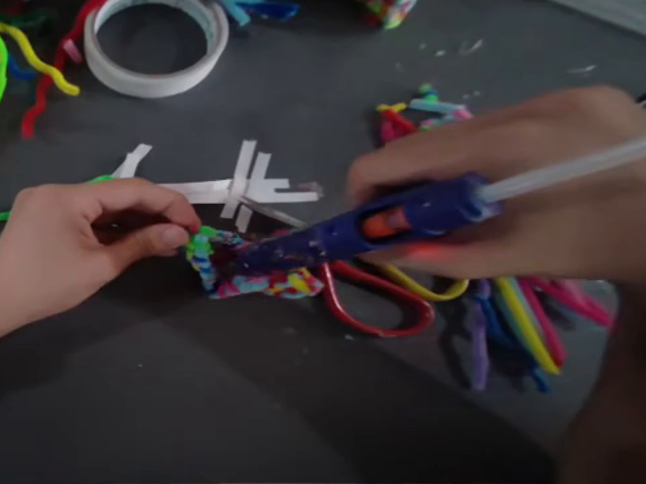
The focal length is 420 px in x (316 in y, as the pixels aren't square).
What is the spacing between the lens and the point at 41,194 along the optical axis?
17.6 centimetres

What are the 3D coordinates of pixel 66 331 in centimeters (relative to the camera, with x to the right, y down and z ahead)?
(-14.3, 6.9, 22.4)

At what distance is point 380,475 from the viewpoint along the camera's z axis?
12.21 inches

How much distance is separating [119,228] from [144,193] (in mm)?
34

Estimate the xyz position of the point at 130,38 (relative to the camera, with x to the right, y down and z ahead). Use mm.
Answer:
(-119, -182, 290)

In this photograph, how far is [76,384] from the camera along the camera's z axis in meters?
0.223

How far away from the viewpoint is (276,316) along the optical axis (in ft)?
0.963

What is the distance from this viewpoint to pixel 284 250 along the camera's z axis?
21.1 centimetres

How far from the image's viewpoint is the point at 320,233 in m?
0.204

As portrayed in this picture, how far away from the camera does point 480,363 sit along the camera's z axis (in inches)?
13.77

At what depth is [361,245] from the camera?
19.9 centimetres

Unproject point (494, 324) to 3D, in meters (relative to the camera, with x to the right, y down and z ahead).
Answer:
(0.100, 0.074, 0.354)

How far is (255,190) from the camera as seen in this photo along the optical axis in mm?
308
